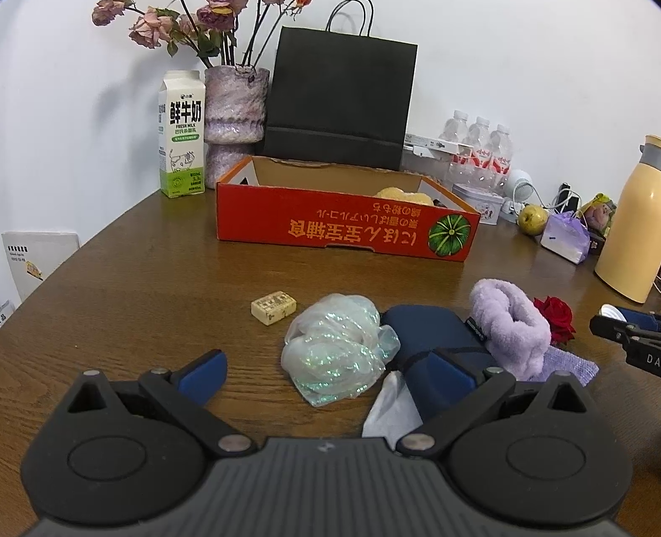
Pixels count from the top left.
Q: Estimate how far from the lens the iridescent bag located at (337, 352) is.
[a] 7.5 cm
[b] 16.3 cm
A: b
Q: The spot at (487, 487) vs the spot at (196, 82): is the first one nearer the camera?
[a] No
[b] Yes
A: b
Q: Give an estimate of the distance between the spot at (444, 327) and the iridescent bag located at (337, 352).
[a] 12.7 cm
[b] 8.9 cm
A: b
Q: How far does the spot at (444, 327) lie from the point of view of this shot?
[a] 20.8 cm
[b] 9.8 cm
A: a
Q: Quick one: depth of the spot at (362, 83)?
[a] 78.9 cm
[b] 127.8 cm
[c] 30.1 cm
[d] 48.7 cm
A: d
Q: How far is the spot at (196, 82) located from the spot at (383, 308)?
[a] 99.1 cm
[b] 24.3 cm
[c] 200.4 cm
[d] 49.0 cm
A: d
Q: Is the spot at (342, 431) less than 10 cm out from the lens?
[a] Yes
[b] No
A: b
